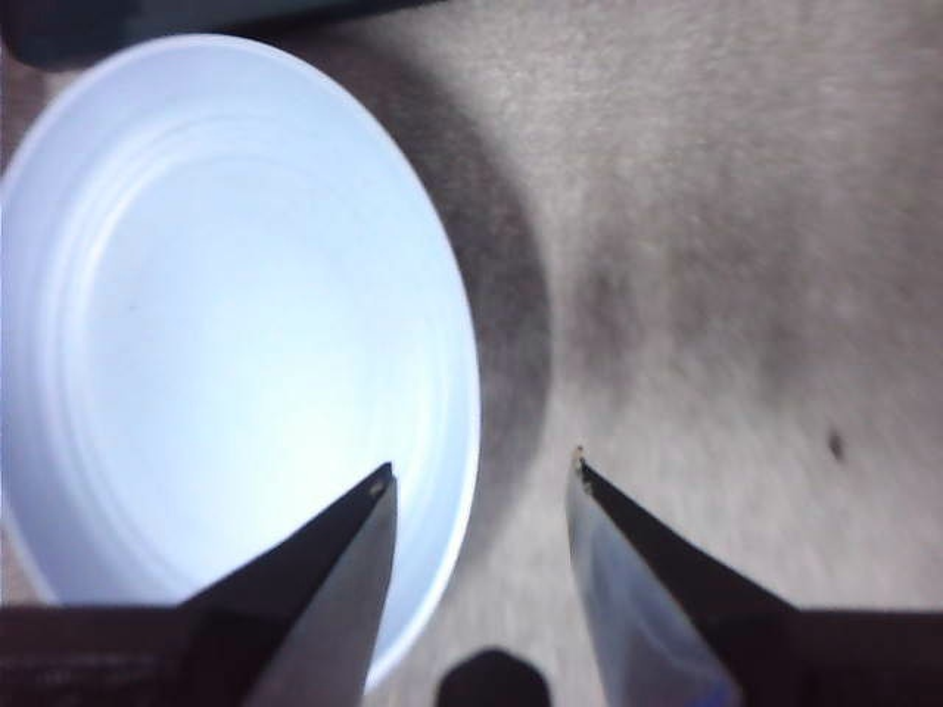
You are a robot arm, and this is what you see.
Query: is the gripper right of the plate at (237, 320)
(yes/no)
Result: yes
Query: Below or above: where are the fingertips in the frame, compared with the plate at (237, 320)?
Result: below
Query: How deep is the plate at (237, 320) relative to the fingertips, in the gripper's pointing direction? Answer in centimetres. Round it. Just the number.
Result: 11
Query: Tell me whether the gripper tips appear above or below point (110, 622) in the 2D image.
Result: above
